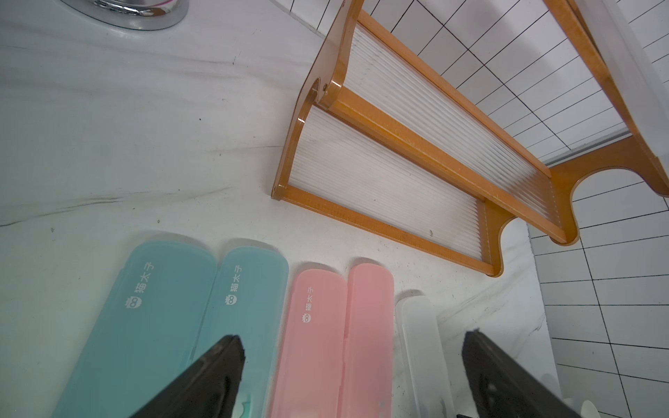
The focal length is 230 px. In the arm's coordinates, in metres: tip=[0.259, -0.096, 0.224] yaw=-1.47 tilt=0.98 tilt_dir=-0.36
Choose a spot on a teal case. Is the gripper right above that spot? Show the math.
Teal case: pixel (245, 308)
Going straight down, the gripper lands at: (243, 321)
Gap right in the image ~ 0.000 m
Gap up in the image ~ 0.012 m
Image right, in the arm's axes = (cos(yaw), sin(yaw)) = (cos(-1.47), sin(-1.47)) = (0.101, -0.995)
Image up, in the arm's axes = (-sin(yaw), cos(yaw)) = (0.995, 0.101)
Move = gap right * image right + gap up * image up = 0.000 * (0.101, -0.995) + 0.012 * (0.995, 0.101) = (0.012, 0.001) m
New position = tip + move = (0.259, -0.096) + (0.012, 0.001) = (0.271, -0.095) m
Length of the move = sqrt(0.012**2 + 0.001**2) = 0.012 m
Lined up (within 0.02 m)? 0.012 < 0.02, so yes
